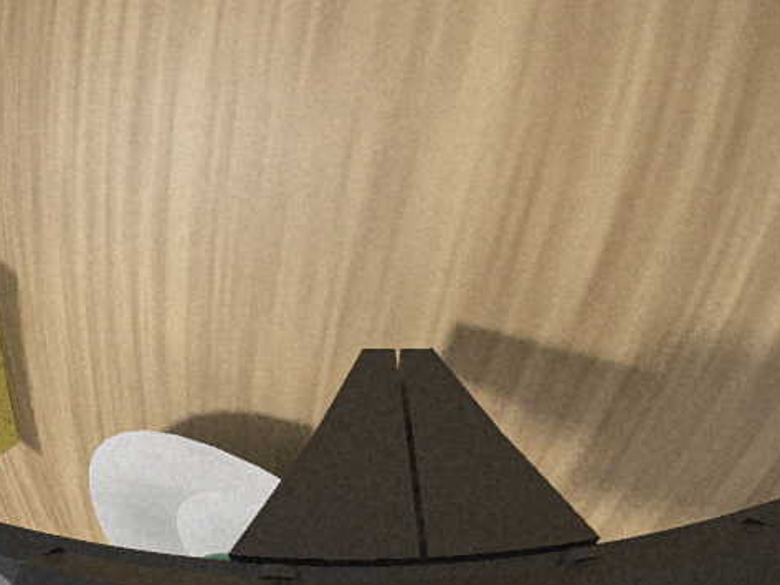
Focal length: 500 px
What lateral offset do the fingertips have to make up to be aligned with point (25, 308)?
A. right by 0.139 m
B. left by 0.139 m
B. left by 0.139 m
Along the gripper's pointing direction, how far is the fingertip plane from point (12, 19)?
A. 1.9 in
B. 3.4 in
B. 3.4 in
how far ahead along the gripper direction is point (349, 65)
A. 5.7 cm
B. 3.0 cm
B. 3.0 cm
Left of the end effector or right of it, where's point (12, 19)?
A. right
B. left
B. left
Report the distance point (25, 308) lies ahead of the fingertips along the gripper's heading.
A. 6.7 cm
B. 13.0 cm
A. 6.7 cm
